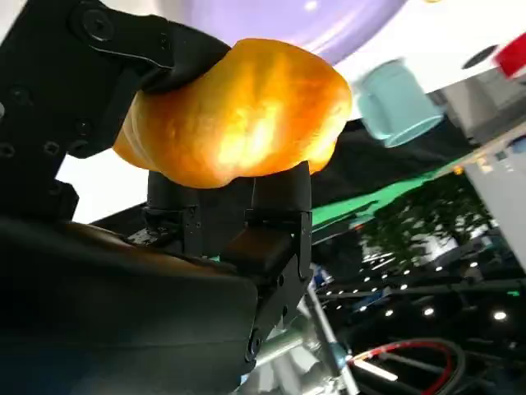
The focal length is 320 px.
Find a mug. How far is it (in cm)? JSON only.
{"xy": [397, 110], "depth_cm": 40.5}
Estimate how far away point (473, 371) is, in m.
3.214
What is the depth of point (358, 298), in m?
4.598
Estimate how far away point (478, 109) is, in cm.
181.7
